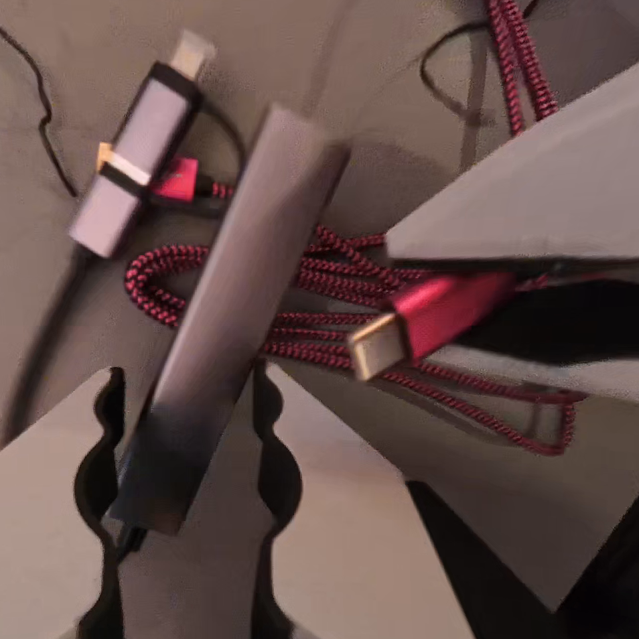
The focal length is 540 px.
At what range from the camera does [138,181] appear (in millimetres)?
146

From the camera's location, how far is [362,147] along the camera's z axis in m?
0.192

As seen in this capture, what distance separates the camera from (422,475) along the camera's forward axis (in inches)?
8.19

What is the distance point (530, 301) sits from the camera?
86mm

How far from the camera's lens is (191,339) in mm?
131

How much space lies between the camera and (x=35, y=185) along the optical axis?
0.153 metres

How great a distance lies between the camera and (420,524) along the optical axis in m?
0.086
